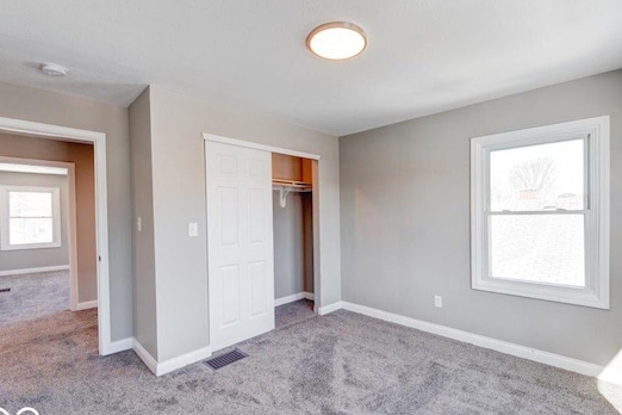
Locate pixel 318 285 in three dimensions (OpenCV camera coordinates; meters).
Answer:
(0.12, 1.00, 4.09)

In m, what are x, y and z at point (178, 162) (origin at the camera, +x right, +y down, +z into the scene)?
(-1.15, -0.39, 2.93)

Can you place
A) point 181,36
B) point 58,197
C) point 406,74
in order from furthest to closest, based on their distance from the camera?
1. point 58,197
2. point 406,74
3. point 181,36

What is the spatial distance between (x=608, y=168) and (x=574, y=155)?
274 mm

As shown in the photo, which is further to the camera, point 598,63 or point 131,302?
point 131,302

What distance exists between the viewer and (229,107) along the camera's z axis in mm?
3269

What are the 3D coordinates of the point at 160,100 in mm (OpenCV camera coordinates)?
(-1260, -902, 2832)

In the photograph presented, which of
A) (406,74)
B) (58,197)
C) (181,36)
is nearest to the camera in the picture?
(181,36)

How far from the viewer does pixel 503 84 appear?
2.56 m

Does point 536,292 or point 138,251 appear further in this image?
point 138,251

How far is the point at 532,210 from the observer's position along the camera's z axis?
2.71 metres

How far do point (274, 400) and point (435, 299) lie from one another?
6.41 ft

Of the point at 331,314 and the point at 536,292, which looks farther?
the point at 331,314

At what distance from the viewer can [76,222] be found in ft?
15.5

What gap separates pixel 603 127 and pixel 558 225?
837 mm

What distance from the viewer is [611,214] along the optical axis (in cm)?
225

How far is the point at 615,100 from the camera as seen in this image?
88.1 inches

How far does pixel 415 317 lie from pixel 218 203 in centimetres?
247

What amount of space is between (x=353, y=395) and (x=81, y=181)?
4643 mm

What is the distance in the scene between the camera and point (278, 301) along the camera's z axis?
455cm

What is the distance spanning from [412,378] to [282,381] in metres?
1.02

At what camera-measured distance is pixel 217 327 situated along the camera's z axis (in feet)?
10.4

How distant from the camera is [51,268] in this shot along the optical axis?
315 inches
